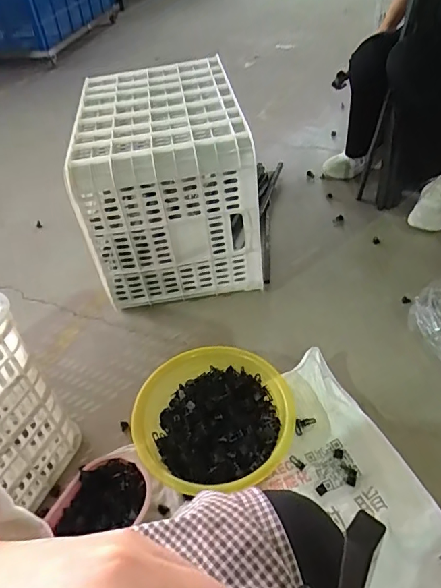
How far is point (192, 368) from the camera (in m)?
0.845
